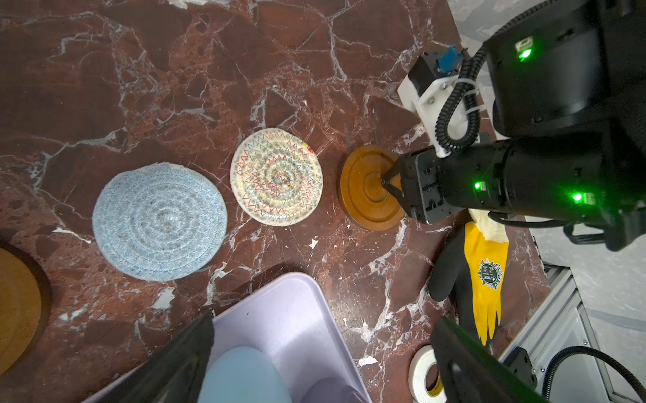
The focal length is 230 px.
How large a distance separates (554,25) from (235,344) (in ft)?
1.061

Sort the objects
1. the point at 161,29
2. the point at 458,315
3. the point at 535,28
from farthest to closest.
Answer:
the point at 458,315, the point at 161,29, the point at 535,28

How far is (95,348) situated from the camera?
0.641ft

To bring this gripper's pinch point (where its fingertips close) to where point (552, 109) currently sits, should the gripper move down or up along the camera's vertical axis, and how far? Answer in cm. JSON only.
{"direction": "up", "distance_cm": 9.8}

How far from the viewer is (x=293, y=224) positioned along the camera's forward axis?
0.269 meters

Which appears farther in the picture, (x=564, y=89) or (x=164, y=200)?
(x=164, y=200)

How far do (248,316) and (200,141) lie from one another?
0.180 meters

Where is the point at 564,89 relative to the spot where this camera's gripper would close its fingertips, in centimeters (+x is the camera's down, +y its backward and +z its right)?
(-10.6, -2.5, 12.9)

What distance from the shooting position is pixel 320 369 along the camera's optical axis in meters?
0.262

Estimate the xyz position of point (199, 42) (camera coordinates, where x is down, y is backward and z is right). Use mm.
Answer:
(-162, -247, -134)

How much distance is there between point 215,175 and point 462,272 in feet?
1.158

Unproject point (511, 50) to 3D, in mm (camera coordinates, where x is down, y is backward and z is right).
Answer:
(-79, -127, 107)

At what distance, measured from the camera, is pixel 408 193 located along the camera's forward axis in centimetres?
23.6

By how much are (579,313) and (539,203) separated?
0.551 meters

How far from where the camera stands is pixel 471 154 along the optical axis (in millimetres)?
195

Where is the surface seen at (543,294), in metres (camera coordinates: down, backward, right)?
(0.169, -0.437, 0.428)

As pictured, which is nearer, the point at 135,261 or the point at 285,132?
the point at 135,261

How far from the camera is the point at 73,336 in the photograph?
0.191 metres

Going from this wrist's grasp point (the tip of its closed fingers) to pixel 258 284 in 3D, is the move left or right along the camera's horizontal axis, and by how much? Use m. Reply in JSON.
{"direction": "left", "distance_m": 0.069}

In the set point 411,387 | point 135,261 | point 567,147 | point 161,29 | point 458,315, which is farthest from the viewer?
point 458,315

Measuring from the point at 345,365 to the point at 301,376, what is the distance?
0.178 ft

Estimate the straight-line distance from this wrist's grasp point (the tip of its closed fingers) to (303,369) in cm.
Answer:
20.6

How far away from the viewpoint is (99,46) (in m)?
0.215

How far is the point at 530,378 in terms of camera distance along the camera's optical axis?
1.247ft

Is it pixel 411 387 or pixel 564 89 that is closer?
pixel 564 89

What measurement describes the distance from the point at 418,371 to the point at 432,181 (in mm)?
247

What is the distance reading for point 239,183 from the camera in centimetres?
24.3
